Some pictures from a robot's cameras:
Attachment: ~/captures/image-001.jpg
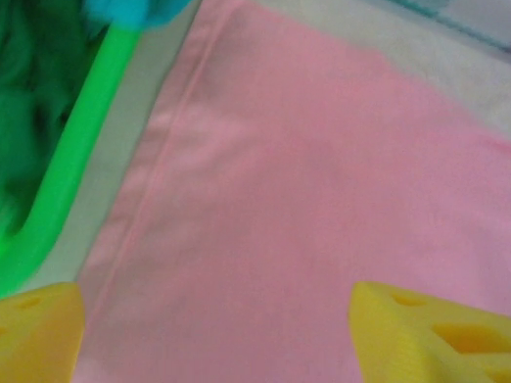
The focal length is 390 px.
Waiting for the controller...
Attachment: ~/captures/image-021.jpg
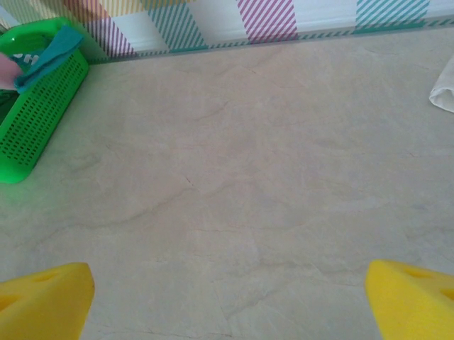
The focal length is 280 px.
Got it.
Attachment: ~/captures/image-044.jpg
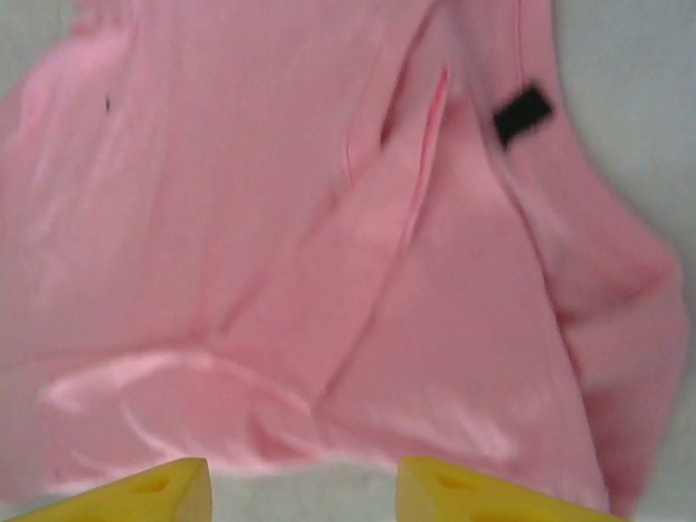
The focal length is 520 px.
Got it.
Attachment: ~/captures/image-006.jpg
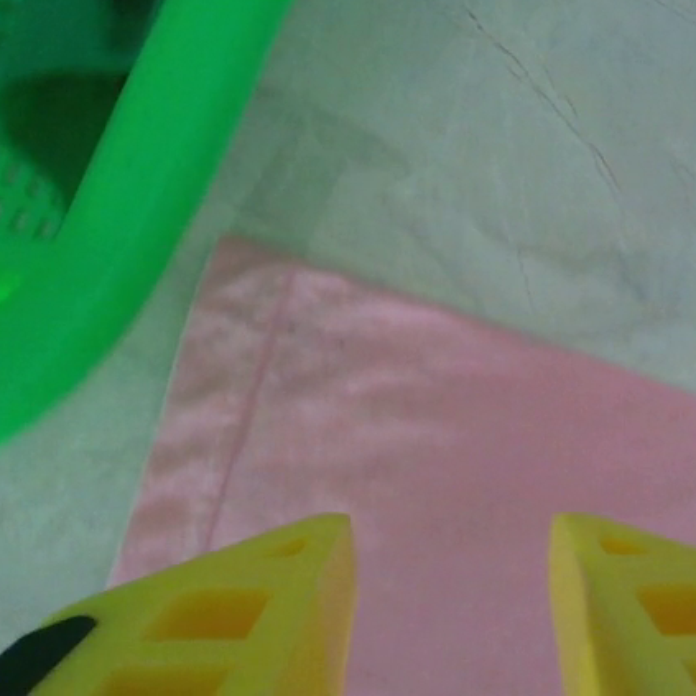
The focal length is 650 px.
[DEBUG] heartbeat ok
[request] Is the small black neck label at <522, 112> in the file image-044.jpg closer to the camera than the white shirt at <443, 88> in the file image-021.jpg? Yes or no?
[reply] Yes
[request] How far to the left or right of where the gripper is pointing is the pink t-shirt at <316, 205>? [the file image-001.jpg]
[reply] 8.4 cm right
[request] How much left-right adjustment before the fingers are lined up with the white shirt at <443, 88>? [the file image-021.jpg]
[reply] 23.9 cm right
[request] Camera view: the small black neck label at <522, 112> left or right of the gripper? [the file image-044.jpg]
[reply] Right
